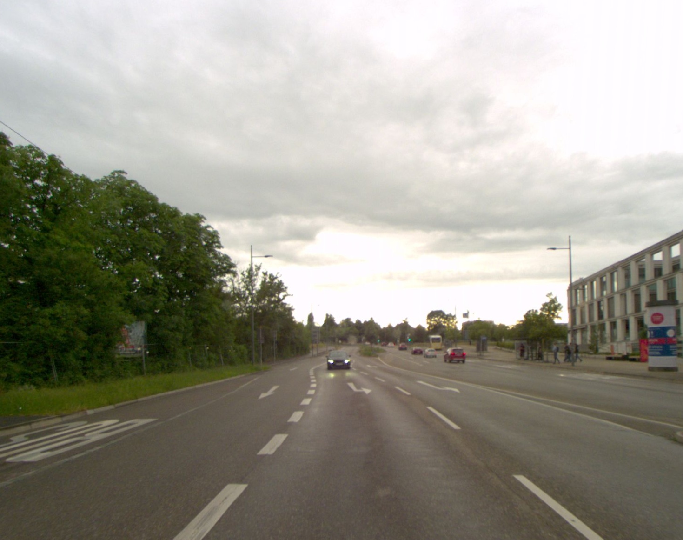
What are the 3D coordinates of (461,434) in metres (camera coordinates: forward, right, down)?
(7.38, 2.24, 3.04)

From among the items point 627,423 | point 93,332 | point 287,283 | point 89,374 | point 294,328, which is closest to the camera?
point 627,423

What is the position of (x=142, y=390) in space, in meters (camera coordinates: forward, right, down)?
(15.25, -7.32, 4.44)

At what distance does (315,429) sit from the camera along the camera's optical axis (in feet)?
27.9

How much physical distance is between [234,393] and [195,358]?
56.8ft

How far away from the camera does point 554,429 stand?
25.8 ft

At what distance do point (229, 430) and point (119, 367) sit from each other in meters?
15.8

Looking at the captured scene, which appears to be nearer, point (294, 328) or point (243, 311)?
point (243, 311)

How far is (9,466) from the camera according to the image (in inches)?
259

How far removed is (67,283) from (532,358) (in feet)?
138

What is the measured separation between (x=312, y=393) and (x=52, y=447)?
29.0 ft

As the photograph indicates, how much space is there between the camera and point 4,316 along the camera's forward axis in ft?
54.8

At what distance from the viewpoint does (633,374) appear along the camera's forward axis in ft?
72.9

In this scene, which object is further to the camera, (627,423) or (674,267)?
(674,267)

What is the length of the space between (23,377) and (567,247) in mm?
35110

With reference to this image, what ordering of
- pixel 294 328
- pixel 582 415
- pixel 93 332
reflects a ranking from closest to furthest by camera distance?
pixel 582 415, pixel 93 332, pixel 294 328

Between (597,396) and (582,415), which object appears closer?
(582,415)

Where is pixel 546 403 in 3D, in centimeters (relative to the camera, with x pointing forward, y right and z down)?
(1149, 590, 383)

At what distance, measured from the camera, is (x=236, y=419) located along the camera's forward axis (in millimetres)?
10291

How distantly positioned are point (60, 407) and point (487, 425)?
1102 centimetres

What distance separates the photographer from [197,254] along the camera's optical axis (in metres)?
31.1

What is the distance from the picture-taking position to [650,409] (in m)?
10.9

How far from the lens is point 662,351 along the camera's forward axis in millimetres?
23268
